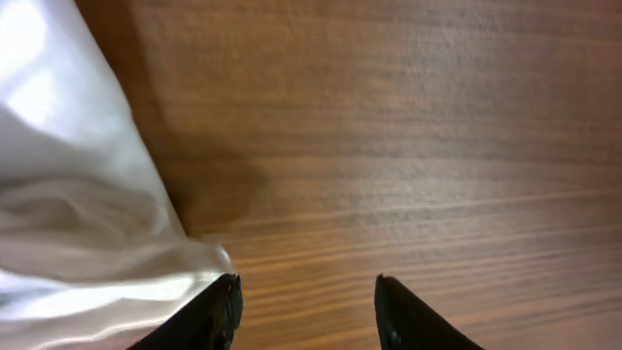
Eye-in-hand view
If you stretched a string from pixel (428, 237) straight to pixel (295, 316), how long would it be, in mm? Just the number.
=> 101
How far away from the viewer does pixel (428, 237) sit, in mm? Just the number.
=> 202
I want to know how far pixel (604, 88) is from the camera. Use mm. Just the number.
=> 180
which of pixel (128, 132) and pixel (505, 60) does the camera see from farther away
=> pixel (505, 60)
